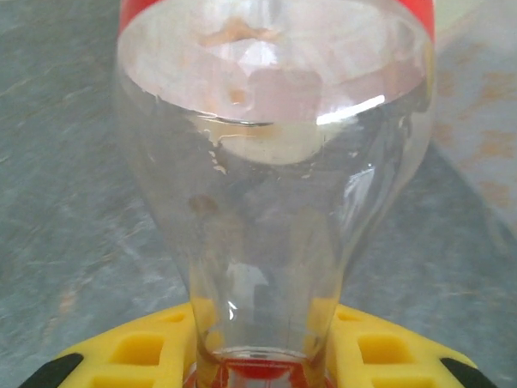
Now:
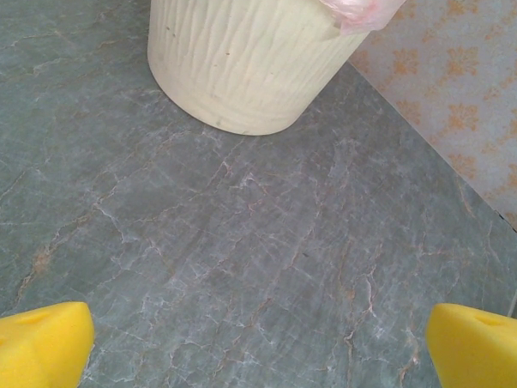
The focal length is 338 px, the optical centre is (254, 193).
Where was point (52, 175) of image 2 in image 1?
[78, 207]
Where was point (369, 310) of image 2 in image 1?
hidden
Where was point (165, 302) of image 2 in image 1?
hidden
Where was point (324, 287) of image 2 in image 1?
hidden
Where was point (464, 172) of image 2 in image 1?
[494, 200]
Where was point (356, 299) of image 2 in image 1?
hidden
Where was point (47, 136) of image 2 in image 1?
[74, 166]
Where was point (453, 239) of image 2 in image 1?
[480, 277]
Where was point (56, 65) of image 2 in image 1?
[85, 90]
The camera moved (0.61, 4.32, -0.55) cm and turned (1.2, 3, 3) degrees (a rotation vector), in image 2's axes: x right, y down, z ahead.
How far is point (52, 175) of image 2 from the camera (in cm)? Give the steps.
In image 1: (78, 207)
Lens distortion: small
Corrected for the turn = (78, 207) rotated by (-1.2, -3, -3) degrees = (56, 225)
Parallax in y = 225 − 175 = 50 px
Pixels from centre = 225 − 193 = 32 px
Depth = (focal length × move down − pixels from centre × move ahead) ÷ parallax = (338 × 4.32 − 32 × (-0.55)) ÷ 50 = (1460.16 − (-17.6)) ÷ 50 = 1477.76 ÷ 50 = 29.6 cm
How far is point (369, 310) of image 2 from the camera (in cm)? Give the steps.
In image 1: hidden, so can't triangulate
Depth by eye ≈ 35.0 cm
